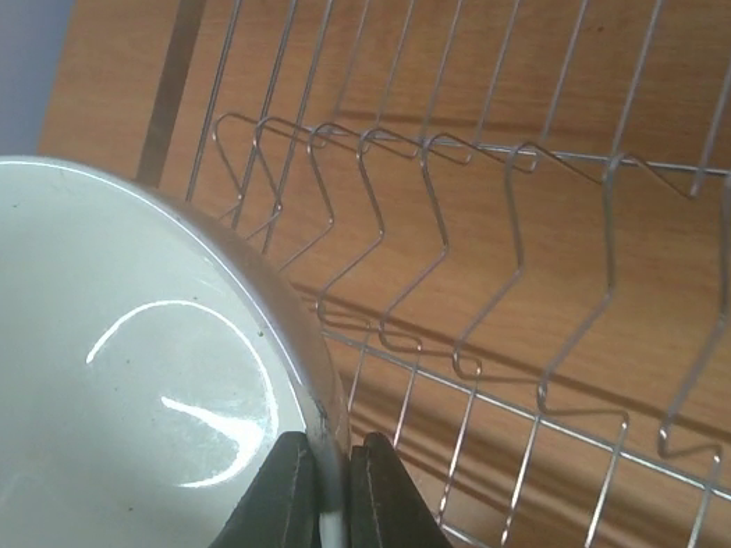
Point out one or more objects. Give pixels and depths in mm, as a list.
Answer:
- dish rack (520, 160): 273 mm

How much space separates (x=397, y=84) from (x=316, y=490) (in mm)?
279

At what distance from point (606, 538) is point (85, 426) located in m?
0.210

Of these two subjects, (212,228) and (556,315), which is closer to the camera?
(212,228)

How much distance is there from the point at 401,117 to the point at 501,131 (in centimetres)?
6.2

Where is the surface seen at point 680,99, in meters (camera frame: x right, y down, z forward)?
(0.132, -0.074, 0.236)

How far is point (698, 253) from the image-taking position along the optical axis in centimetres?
22.7

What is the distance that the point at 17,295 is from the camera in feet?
0.427

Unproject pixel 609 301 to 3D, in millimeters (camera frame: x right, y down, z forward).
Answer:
(104, 12, 240)

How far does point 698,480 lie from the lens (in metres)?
0.217

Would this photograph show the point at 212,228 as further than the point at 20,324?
No

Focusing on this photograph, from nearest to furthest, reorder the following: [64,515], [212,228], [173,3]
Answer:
[212,228] → [64,515] → [173,3]

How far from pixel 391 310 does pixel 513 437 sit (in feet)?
0.292

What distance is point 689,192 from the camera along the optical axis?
230mm

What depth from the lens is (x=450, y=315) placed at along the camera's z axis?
28.4 cm

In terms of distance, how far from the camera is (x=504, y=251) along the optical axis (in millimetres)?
272

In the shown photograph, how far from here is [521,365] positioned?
0.262m

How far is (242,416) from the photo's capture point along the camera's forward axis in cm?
14.3
